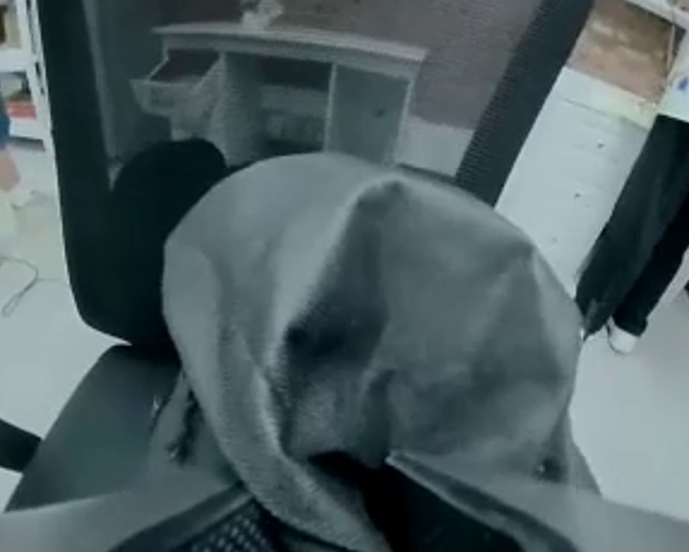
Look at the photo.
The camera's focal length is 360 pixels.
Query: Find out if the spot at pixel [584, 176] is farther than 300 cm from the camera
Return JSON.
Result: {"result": false}
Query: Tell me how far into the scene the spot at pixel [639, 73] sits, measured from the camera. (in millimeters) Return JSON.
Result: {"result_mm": 1351}
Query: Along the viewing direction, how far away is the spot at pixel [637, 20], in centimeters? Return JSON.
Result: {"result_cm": 120.8}
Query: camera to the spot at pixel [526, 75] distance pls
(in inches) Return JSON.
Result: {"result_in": 10.4}
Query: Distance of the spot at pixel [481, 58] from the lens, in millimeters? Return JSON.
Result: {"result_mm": 272}
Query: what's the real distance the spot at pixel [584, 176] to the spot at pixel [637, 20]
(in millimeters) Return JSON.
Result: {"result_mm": 943}
